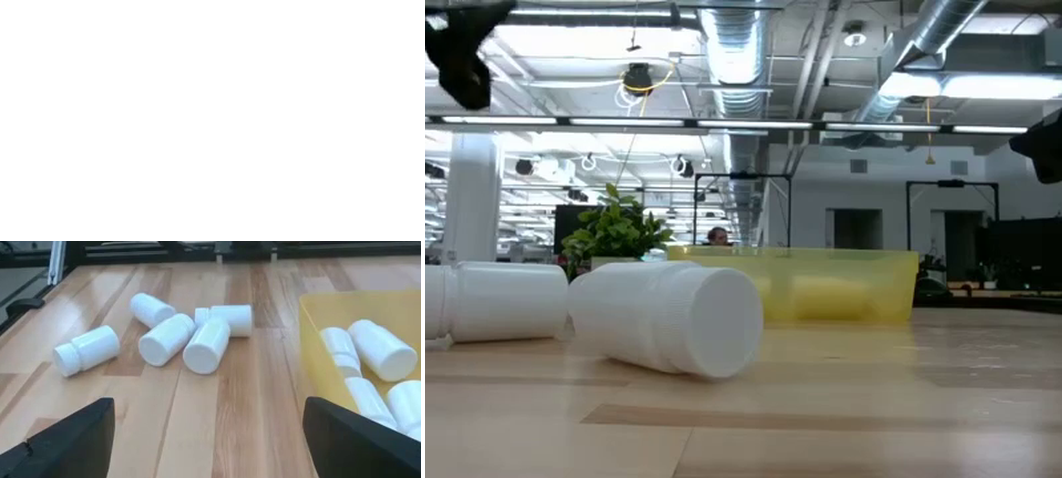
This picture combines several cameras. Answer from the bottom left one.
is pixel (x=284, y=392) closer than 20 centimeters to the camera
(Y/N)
N
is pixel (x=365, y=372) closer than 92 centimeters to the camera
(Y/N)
Y
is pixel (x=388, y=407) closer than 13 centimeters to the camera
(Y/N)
N
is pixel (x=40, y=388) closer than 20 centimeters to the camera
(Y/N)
N
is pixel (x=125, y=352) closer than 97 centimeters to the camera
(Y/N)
Y
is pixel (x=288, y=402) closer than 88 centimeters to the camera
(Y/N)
Y
